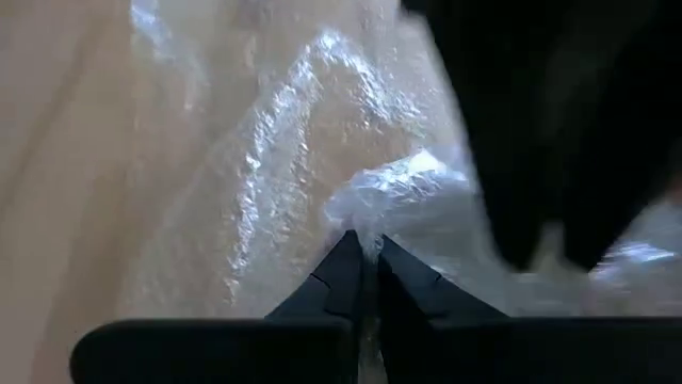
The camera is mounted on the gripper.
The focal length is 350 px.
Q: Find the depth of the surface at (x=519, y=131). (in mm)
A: Approximately 73 millimetres.
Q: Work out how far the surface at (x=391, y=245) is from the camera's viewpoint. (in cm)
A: That's 9.2 centimetres.
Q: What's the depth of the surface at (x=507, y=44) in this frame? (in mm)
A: Roughly 70 millimetres from the viewpoint.
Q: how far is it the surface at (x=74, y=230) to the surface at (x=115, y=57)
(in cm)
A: That's roughly 11.0 centimetres.
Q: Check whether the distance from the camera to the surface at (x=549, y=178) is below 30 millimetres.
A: no
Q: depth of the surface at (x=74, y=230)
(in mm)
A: The depth is 160 millimetres.
